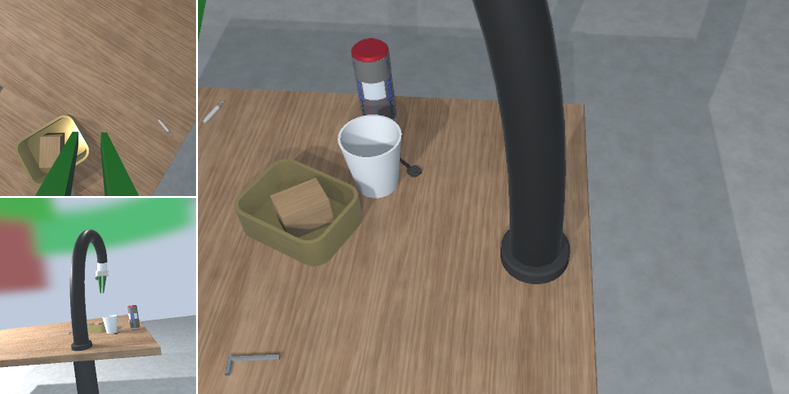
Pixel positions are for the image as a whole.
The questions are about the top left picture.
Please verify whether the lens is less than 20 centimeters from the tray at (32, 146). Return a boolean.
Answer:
false
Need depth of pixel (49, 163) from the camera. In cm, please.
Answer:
approximately 26 centimeters
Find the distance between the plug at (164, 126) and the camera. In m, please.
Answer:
approximately 0.33 meters
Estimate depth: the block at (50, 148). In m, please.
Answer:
approximately 0.26 meters
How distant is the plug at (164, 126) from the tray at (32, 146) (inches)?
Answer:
approximately 13 inches
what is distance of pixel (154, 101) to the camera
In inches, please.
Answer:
approximately 14 inches
